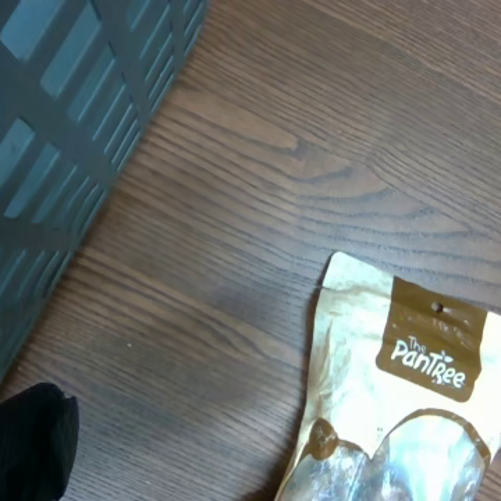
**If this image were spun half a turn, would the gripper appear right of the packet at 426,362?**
Yes

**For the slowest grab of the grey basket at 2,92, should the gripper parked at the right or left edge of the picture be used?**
Right

